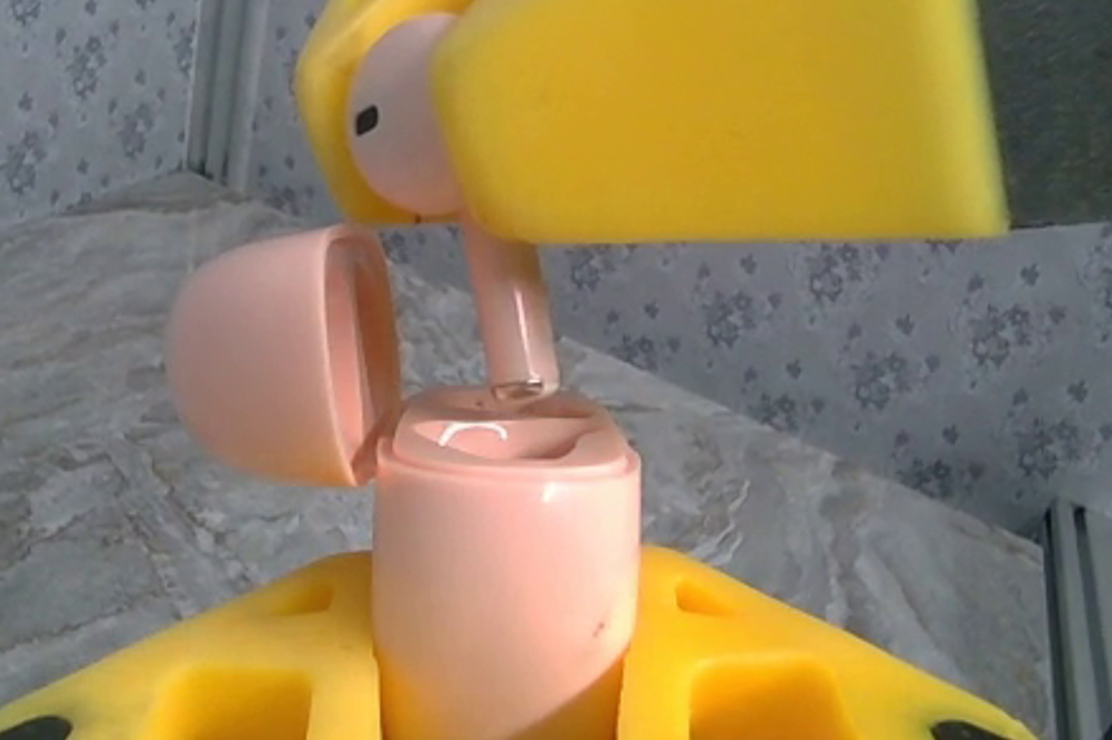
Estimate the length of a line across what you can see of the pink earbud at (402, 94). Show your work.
True size ≈ 1.5 cm
Endpoints: (399, 25), (407, 209)
Size in pixels = √((407 − 399)² + (209 − 25)²) = 184 px
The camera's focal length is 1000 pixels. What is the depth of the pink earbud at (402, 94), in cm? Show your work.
Depth = focal length × true size ÷ size in pixels = 1000 × 1.5 ÷ 184 = 8.2 cm
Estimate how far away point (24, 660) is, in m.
0.402
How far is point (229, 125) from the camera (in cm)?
89.5
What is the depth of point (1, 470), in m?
0.494
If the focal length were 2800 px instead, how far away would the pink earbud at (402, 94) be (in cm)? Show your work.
Depth = focal length × true size ÷ size in pixels = 2800 × 1.5 ÷ 184 = 22.8 cm
